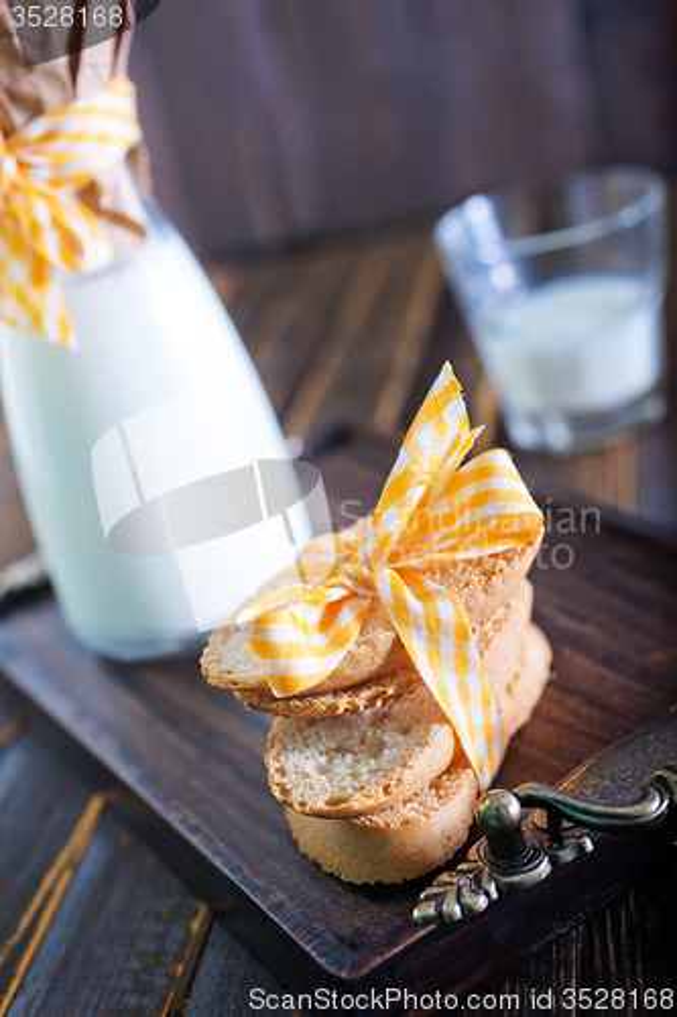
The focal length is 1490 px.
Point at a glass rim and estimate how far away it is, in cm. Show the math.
Pixel: (566, 232)
Edge pixels: (434, 236), (667, 192)
Size in pixels = √((667 − 434)² + (236 − 192)²) = 237 px
True size ≈ 8.5 cm
Distance = focal length × true size ÷ size in pixels = 1490 × 8.5 ÷ 237 = 53.4 cm
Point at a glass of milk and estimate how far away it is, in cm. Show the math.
Pixel: (566, 302)
Edge pixels: (551, 184), (584, 448)
Size in pixels = √((584 − 551)² + (448 − 184)²) = 266 px
True size ≈ 9.7 cm
Distance = focal length × true size ÷ size in pixels = 1490 × 9.7 ÷ 266 = 54.3 cm
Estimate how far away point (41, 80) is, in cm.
36.7
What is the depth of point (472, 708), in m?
0.346
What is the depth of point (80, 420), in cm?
40.5
